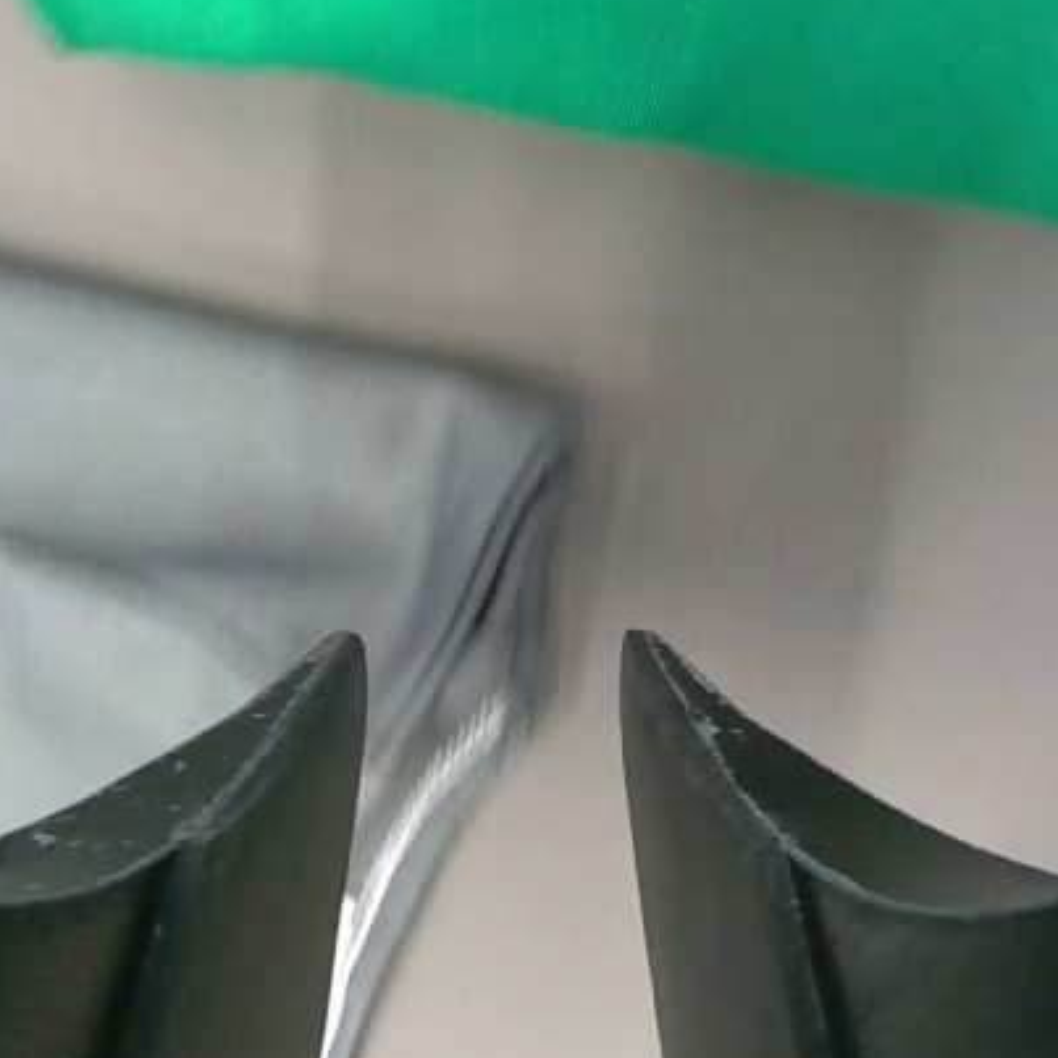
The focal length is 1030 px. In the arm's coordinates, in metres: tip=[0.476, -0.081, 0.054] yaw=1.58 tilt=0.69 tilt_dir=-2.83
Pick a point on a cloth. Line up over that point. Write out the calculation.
Cloth: pixel (11, 523)
Spot straight below the gripper: (523, 609)
Offset right in the picture: about -0.102 m
Offset up in the picture: about 0.007 m
Picture right, in the arm's axes = (cos(yaw), sin(yaw)) = (cos(1.58), sin(1.58)) = (-0.009, 1.000)
Picture up, in the arm's axes = (-sin(yaw), cos(yaw)) = (-1.000, -0.009)
Move = offset right * picture right + offset up * picture up = -0.102 * (-0.009, 1.000) + 0.007 * (-1.000, -0.009) = (-0.006, -0.102) m
Target = tip + move = (0.476, -0.081) + (-0.006, -0.102) = (0.470, -0.183) m
Distance to move = sqrt((-0.006)^2 + (-0.102)^2) = 0.102 m
Lined up before the move (within 0.02 m)? 0.102 >= 0.02, so no
